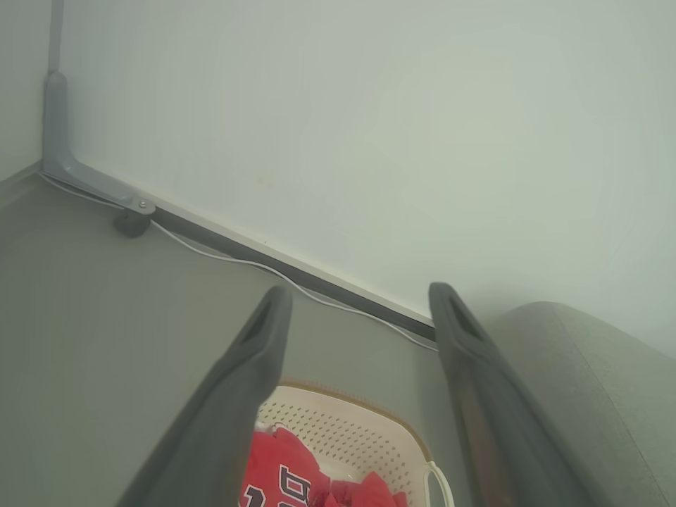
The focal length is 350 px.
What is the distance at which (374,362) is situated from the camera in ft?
2.553

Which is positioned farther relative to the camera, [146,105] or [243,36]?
[146,105]

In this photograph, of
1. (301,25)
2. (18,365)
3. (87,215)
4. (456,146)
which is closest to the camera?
(18,365)

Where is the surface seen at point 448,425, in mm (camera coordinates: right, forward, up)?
(250, 734, -387)

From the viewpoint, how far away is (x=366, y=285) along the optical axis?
852 mm

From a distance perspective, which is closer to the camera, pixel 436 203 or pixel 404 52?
pixel 404 52

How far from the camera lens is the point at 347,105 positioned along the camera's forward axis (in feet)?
2.023

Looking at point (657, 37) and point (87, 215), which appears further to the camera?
point (87, 215)

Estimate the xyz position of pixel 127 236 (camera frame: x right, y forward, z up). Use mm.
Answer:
(-424, 726, 33)

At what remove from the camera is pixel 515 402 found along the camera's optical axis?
6.4cm

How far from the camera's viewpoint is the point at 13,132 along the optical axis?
1.895 feet

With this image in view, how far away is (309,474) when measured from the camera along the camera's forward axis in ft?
1.346

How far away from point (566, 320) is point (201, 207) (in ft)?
2.557

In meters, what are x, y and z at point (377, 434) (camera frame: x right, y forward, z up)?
(0.062, 0.512, -0.278)

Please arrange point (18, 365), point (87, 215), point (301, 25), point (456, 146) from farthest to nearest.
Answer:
1. point (87, 215)
2. point (456, 146)
3. point (301, 25)
4. point (18, 365)

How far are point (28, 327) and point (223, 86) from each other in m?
0.484

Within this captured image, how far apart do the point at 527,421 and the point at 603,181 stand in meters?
0.781

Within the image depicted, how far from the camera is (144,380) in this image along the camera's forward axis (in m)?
0.532

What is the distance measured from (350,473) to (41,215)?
729 mm

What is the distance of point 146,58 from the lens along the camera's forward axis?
604 mm

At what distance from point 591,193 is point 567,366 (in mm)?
362

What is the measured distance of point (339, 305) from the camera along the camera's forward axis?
2.846 ft

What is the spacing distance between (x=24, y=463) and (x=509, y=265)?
0.890m
